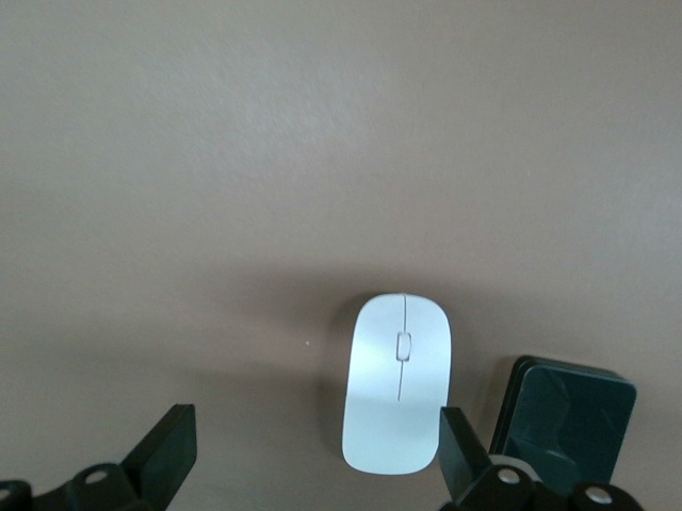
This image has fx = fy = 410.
Q1. What's the distance from my viewpoint to the surface at (148, 375)?
A1. 25.4 cm

Q2. Does the surface at (556, 265) sit beyond the 50 cm mark from the camera? Write 1 for yes and 0 for no.
A2. 0

Q3. What's the distance to the surface at (501, 71) from the camera position?
A3. 23.7 cm

